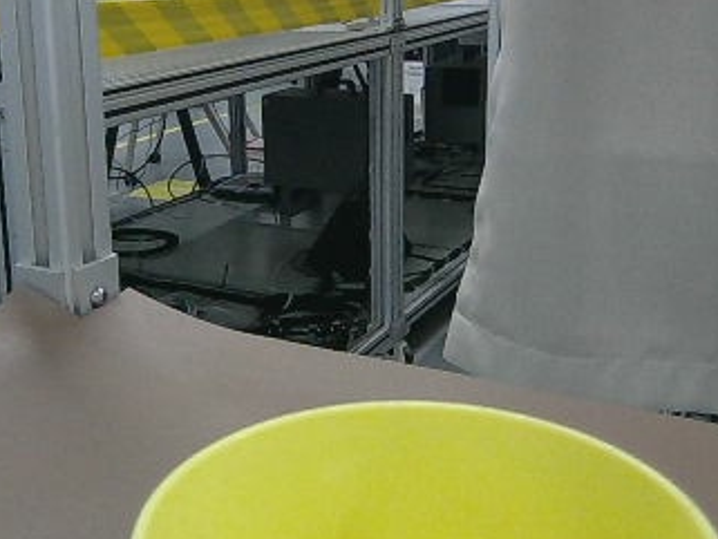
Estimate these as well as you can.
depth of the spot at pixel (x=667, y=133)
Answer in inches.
36.9 inches
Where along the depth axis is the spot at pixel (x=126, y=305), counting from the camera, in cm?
46.4 centimetres
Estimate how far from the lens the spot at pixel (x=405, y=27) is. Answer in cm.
230.5 centimetres
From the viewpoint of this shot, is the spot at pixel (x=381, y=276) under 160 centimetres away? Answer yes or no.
No
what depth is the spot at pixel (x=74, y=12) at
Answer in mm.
418 millimetres
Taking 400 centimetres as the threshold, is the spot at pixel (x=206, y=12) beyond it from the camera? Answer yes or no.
No
